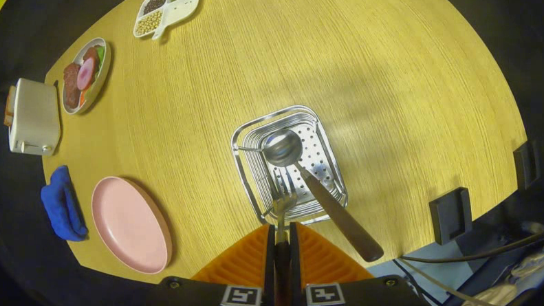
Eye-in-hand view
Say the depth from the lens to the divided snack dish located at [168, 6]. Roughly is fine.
about 324 mm
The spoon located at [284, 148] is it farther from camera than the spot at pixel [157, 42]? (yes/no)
no
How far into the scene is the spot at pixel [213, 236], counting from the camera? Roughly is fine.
about 302 mm
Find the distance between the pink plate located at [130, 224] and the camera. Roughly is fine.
about 333 mm
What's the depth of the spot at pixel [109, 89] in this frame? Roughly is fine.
about 364 mm
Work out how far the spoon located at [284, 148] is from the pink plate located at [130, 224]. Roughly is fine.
about 326 mm
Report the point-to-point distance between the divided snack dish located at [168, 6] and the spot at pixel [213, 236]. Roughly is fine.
about 490 mm
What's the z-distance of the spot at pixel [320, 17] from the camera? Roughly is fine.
about 272 mm
